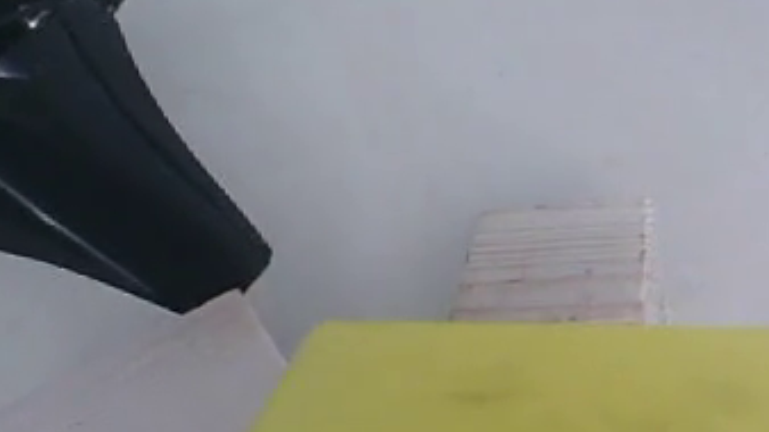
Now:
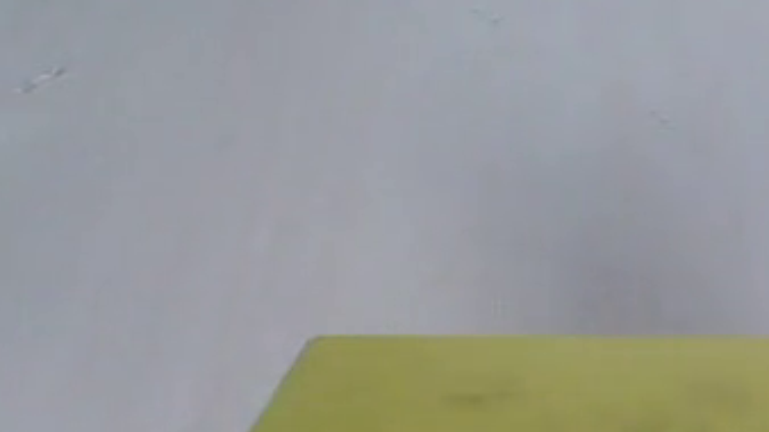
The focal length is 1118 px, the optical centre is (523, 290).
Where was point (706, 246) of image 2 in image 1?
[241, 163]
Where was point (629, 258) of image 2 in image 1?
hidden
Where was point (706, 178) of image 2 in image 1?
[238, 118]
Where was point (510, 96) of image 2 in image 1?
hidden
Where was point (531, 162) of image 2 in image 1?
hidden
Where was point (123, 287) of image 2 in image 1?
out of view
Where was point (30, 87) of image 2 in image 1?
out of view
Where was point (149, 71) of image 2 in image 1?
out of view
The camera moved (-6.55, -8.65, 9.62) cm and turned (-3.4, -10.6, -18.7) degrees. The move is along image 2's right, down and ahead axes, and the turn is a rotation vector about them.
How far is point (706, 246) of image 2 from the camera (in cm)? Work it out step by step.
Match in image 1: (241, 163)
Lens distortion: small
Corrected for the turn = (241, 163) rotated by (3.4, 10.6, 18.7) degrees = (513, 51)
Shift in y = 51 − 246 = -195 px
Pixels from centre = 51 − 290 = -239 px
Depth = (focal length × move down − pixels from centre × move ahead) ÷ shift = (1118 × (-8.65) − (-239) × 9.62) ÷ (-195) = (-9670.7 − (-2299.18)) ÷ (-195) = -7371.52 ÷ (-195) = 37.8 cm
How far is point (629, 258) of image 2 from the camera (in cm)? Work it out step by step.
Match in image 1: hidden, so can't triangulate
Depth ≈ 37.7 cm
